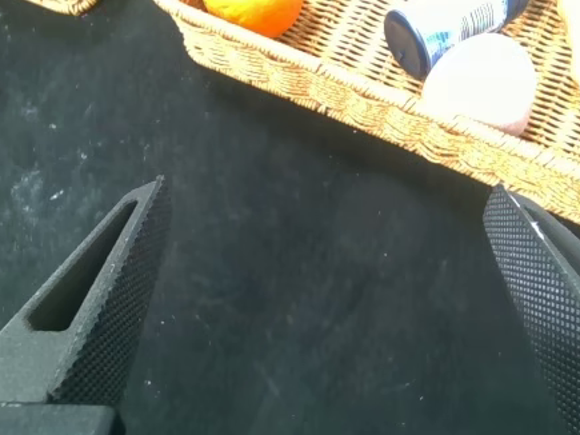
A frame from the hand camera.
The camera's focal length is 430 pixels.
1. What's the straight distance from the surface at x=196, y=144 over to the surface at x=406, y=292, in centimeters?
roughly 18.4 centimeters
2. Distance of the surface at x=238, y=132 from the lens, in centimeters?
Maybe 32.3 centimeters.
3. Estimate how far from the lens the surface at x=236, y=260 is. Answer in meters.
Estimated at 0.302 meters.
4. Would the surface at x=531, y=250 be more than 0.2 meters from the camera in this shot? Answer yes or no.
No
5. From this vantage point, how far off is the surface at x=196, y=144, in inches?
12.8 inches from the camera.
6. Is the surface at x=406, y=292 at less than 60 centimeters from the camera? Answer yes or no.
Yes
